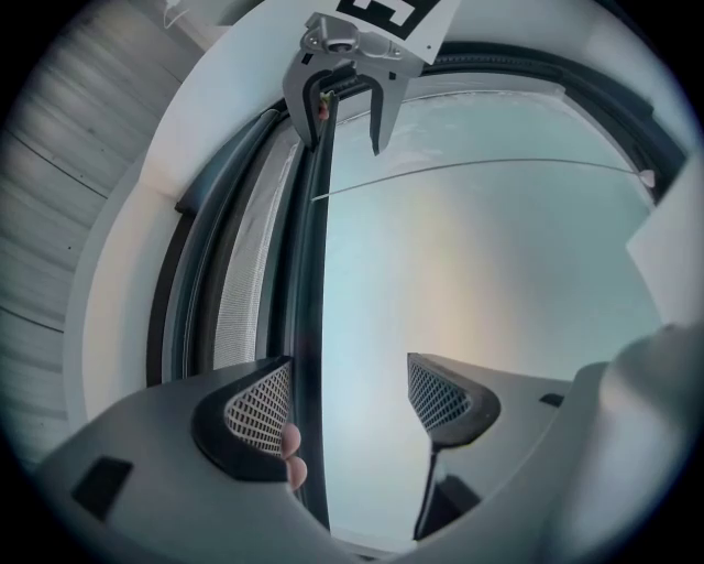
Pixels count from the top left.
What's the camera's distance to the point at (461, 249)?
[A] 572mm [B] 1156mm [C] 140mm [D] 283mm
C
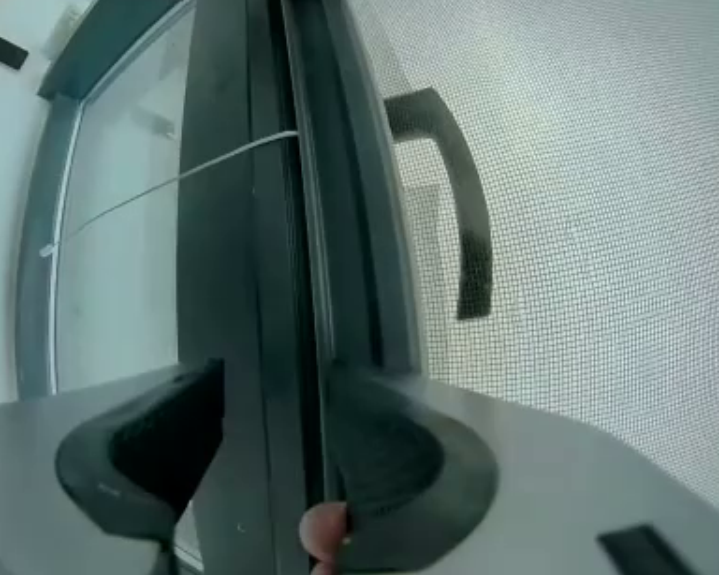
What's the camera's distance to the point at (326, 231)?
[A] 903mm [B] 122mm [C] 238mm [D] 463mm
B
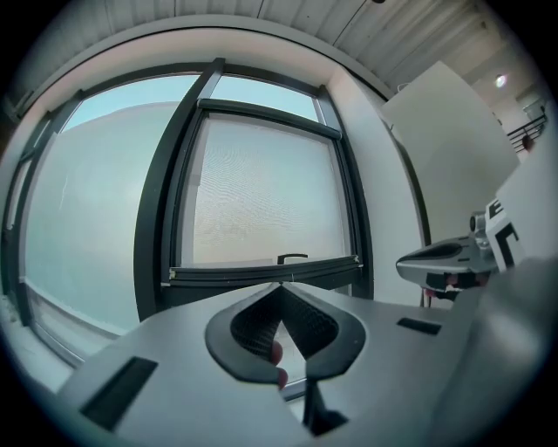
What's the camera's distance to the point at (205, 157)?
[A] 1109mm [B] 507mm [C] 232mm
B
